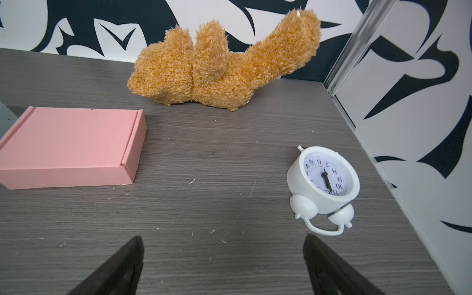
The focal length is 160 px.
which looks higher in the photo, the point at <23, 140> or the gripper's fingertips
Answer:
The point at <23, 140>.
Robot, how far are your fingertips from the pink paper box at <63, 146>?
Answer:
9.7 inches.
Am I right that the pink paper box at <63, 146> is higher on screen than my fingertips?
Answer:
Yes.
